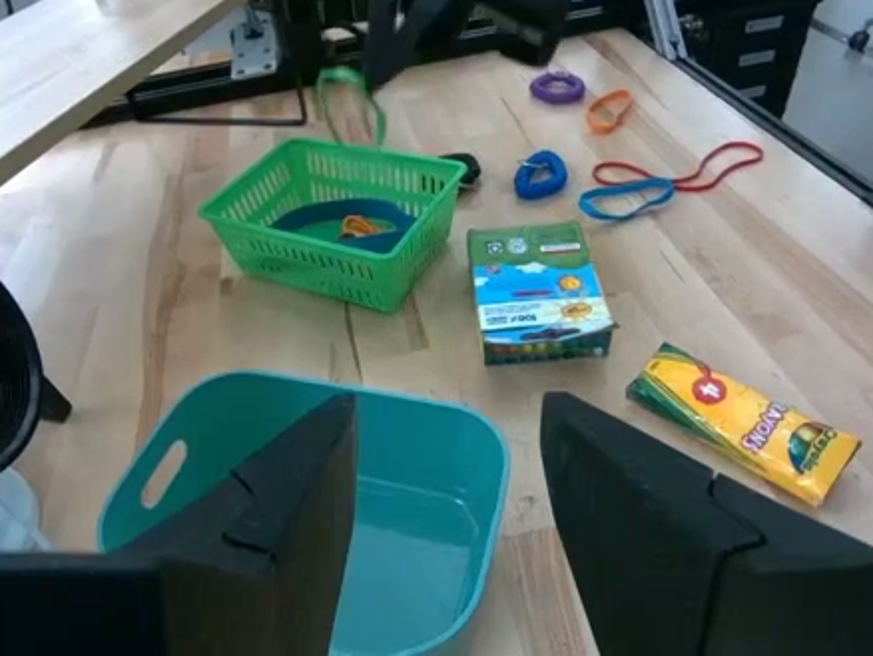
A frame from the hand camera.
Q: Estimate the camera's range to the teal bin at <431, 445>. (in inches)
A: Around 11.3 in
Q: Going by the picture from the wrist, should the gripper shift up or shift down to point at the teal bin at <431, 445>?
A: Down
Q: Looking down the gripper's axis, how far ahead of the tips is the wooden board at <768, 276>, in inches?
A: Around 11.0 in
Q: Estimate the distance between the fingertips and the green basket at <315, 170>. (in inches)
A: Around 16.1 in
